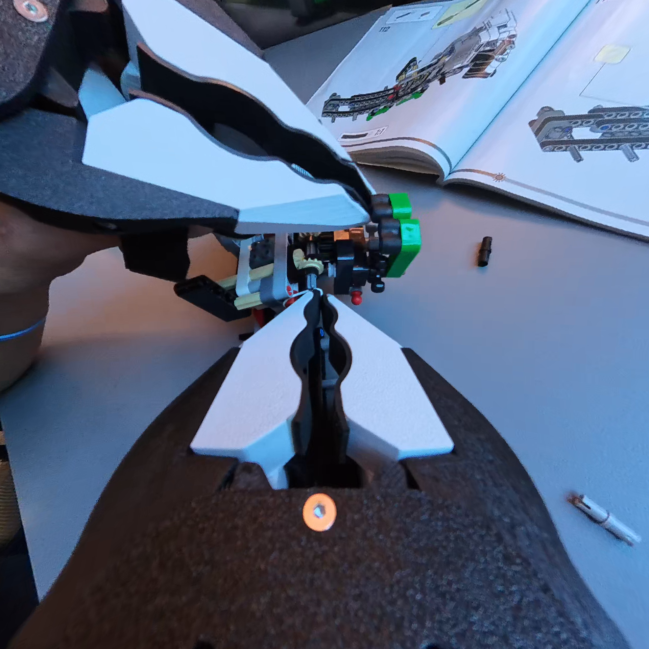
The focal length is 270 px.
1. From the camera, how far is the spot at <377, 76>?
approximately 24.4 cm
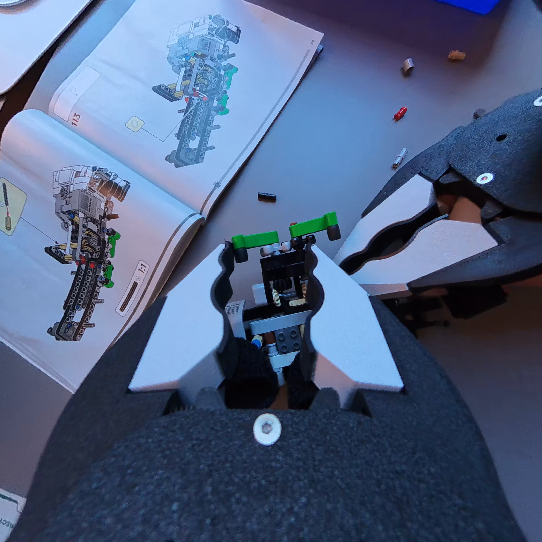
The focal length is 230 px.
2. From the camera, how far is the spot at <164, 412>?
approximately 5.6 cm
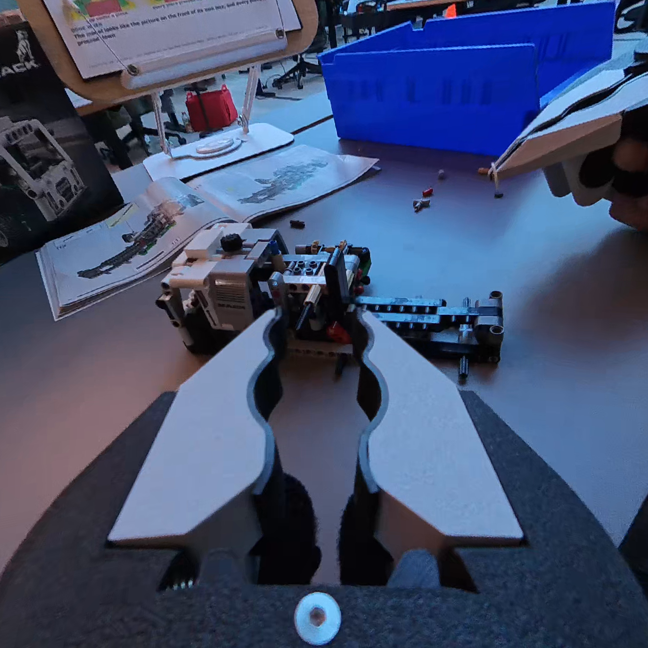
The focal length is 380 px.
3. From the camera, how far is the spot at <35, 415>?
approximately 25.0 cm
